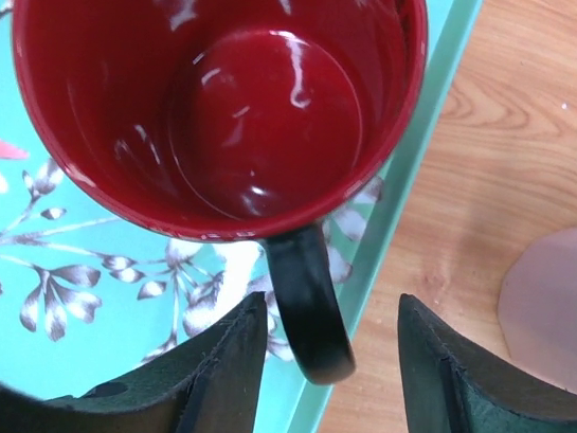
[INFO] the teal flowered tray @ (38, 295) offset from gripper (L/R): Left: 0.145 m.
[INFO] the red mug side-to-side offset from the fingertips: Left: 0.046 m.
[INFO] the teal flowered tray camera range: 0.224 m.
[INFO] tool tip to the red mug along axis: 0.083 m.
